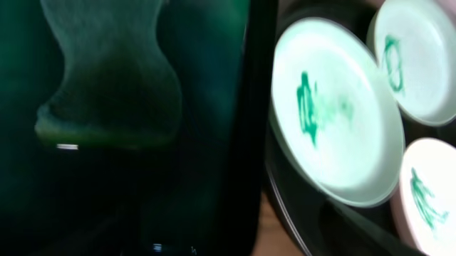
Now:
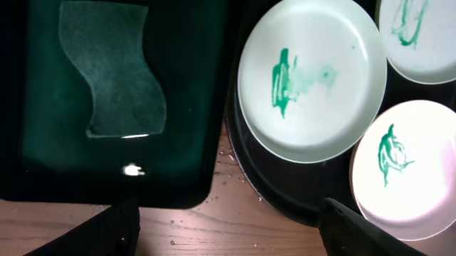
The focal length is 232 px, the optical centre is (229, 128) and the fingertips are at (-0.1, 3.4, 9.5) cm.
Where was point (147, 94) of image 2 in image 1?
[157, 77]
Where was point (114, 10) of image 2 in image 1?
out of view
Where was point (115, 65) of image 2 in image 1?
[120, 24]
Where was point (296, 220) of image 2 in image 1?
out of view
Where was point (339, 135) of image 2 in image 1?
[372, 176]
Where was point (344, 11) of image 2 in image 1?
[347, 50]
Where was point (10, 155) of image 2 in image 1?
out of view
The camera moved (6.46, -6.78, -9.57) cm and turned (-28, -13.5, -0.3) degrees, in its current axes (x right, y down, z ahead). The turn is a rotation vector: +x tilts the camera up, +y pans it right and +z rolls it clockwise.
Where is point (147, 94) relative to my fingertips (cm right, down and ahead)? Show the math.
In image 1: (157, 77)
Lens distortion: small
Corrected for the turn = (157, 77) rotated by (28, 13.5, 0.3) degrees = (204, -63)
Shift in y = -63 - 94 = -157 px
Pixels from centre = -63 - 128 = -191 px
Depth = (focal length × move down - pixels from centre × move ahead) / shift = (232 × (-6.78) - (-191) × (-9.57)) / (-157) = (-1572.96 - 1827.87) / (-157) = -3400.83 / (-157) = 21.7 cm
Right of the camera = (x - centre x) × depth / focal length = (147 - 229) × 21.7 / 232 = -7.7 cm
Down from the camera = (y - centre y) × depth / focal length = (94 - 128) × 21.7 / 232 = -3.2 cm
Offset = (right, down, depth) - fingertips = (-7.7, -3.2, 21.7) - (-0.1, 3.4, 9.5) = (-7.6, -6.6, 12.2) cm
Between the fingers? no
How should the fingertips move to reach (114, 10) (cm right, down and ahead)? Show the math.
In image 1: out of view, so can't triangulate
Estimated depth ≈ 20.8 cm
Right of the camera ≈ -10.5 cm
Down from the camera ≈ -10.7 cm
Offset = (right, down, depth) - fingertips = (-10.5, -10.7, 20.8) - (-0.1, 3.4, 9.5) = (-10.4, -14.1, 11.3) cm
Between the fingers? no
